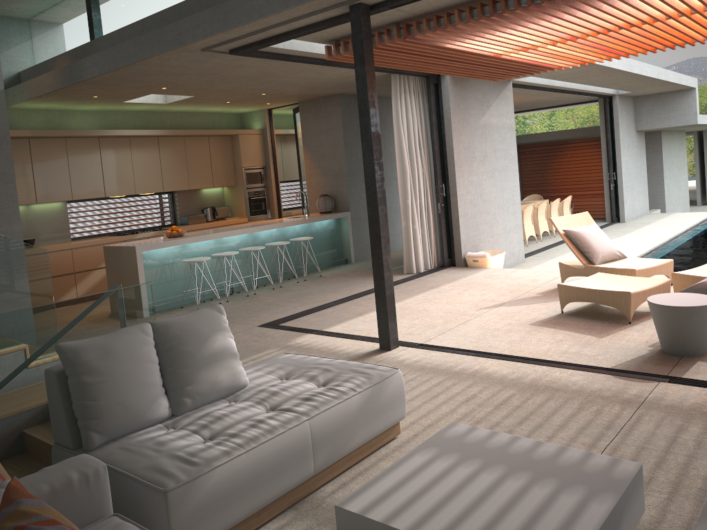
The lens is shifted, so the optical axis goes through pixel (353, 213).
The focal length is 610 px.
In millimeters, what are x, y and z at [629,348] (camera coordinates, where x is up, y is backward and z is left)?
(-1061, -4790, -2166)

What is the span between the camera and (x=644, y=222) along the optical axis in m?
15.3

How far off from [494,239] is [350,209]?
98.7 inches

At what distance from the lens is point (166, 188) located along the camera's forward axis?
10.5 metres

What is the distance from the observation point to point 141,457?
2.63m

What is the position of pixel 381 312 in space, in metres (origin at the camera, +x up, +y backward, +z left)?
(-0.86, -5.27, -0.24)

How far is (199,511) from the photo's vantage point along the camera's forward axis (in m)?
2.43

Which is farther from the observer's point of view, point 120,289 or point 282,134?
point 282,134

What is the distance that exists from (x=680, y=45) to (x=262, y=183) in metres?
7.38

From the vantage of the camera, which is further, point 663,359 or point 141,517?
point 663,359

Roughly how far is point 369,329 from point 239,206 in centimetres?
612

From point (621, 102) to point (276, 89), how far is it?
1022 centimetres

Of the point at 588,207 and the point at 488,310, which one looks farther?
the point at 588,207

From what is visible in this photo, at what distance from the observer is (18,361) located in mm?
3233

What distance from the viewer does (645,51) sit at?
796cm

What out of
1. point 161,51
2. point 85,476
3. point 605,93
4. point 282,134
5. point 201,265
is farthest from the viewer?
point 605,93

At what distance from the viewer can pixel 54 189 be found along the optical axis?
901 cm

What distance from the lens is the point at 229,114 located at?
12.0m

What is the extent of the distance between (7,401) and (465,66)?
6.23 metres

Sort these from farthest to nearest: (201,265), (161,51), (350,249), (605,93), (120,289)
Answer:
(605,93) → (350,249) → (201,265) → (161,51) → (120,289)

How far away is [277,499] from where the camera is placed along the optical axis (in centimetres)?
280

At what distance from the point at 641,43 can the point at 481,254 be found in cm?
357

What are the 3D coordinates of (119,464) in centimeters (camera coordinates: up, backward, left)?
(-107, -260, 99)
